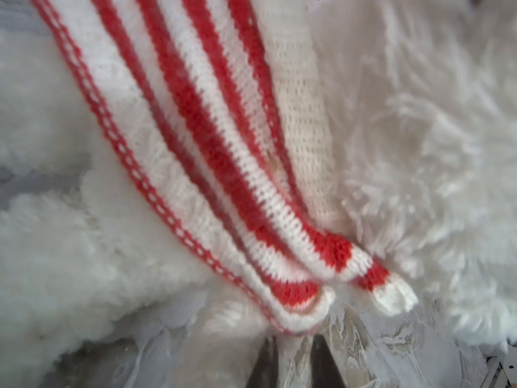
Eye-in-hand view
Query: vertical distance from gripper axis to the small knit sweater at (187,47) (end-effector frame)?
A. up by 9 cm
B. down by 9 cm
Result: A
Query: To have my jaws aim straight at the teddy bear at (482,86), which way in my camera view: up or down?
A. up
B. down
Result: A
Query: If the gripper were to line up with the small knit sweater at (187,47), would it shift left or right?
A. left
B. right
Result: A
